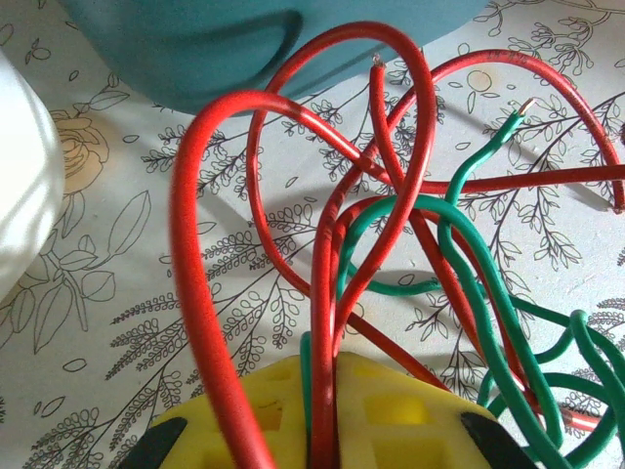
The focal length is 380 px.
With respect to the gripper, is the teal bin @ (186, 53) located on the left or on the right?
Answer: Left
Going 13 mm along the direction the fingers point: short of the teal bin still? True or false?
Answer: True
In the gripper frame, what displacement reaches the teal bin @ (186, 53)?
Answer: 32 mm to the left, then 72 mm up, then 27 mm forward
